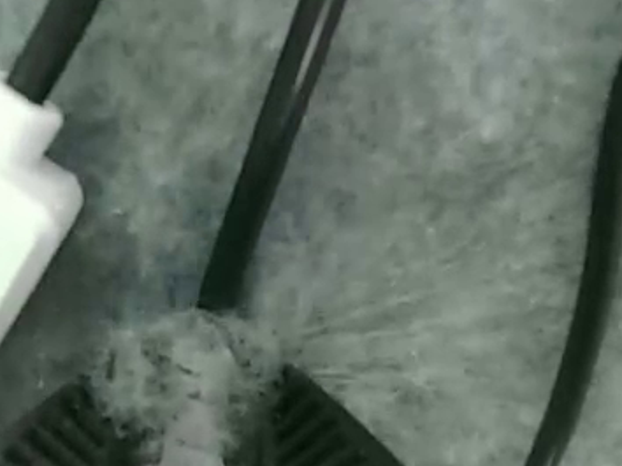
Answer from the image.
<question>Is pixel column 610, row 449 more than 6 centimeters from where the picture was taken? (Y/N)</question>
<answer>Y</answer>
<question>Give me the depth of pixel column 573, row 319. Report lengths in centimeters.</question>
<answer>approximately 13 centimeters</answer>
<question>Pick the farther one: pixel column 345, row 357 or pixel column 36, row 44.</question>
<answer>pixel column 345, row 357</answer>
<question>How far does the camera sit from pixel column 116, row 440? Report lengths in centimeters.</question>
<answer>approximately 11 centimeters</answer>
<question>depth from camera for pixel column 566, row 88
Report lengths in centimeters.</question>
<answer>approximately 12 centimeters</answer>
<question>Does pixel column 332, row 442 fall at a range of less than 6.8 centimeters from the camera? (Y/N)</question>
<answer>N</answer>
